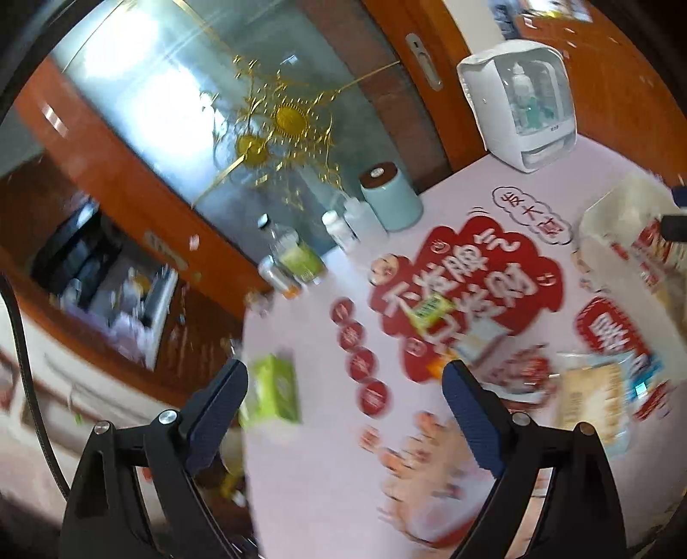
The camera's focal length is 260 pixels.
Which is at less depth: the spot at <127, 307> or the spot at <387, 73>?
Closer: the spot at <387, 73>

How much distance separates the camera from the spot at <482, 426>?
Its depth is about 7.0 cm.

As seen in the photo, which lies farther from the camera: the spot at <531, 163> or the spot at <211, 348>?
The spot at <211, 348>.

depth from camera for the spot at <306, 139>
I'd say 49.3 cm.

